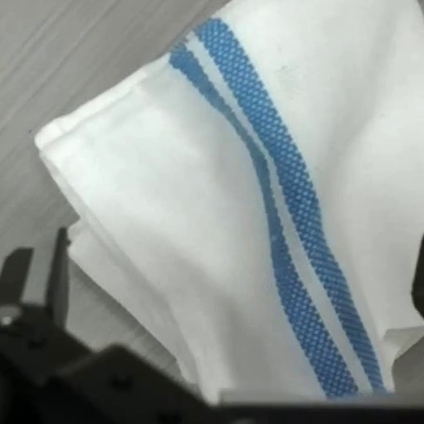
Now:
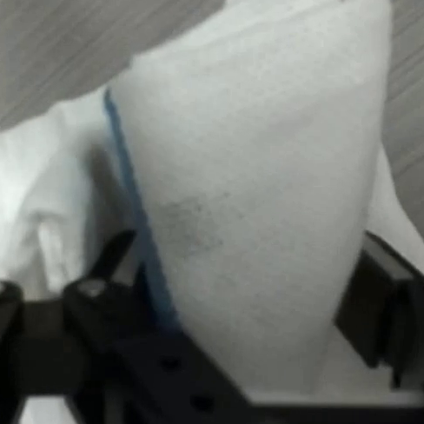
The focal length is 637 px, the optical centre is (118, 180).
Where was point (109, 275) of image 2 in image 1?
on the gripper
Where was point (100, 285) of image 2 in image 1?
on the gripper
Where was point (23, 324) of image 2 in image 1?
on the gripper
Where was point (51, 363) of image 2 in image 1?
on the gripper
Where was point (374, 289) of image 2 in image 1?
on the gripper
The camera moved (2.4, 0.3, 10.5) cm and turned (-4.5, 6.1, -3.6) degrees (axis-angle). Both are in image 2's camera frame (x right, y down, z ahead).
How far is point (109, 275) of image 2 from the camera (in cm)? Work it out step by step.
Same point in image 1: it moves with the camera, so can't triangulate
Estimated depth ≈ 13.4 cm
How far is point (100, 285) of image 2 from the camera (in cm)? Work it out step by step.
Same point in image 1: it moves with the camera, so can't triangulate
Estimated depth ≈ 12.4 cm
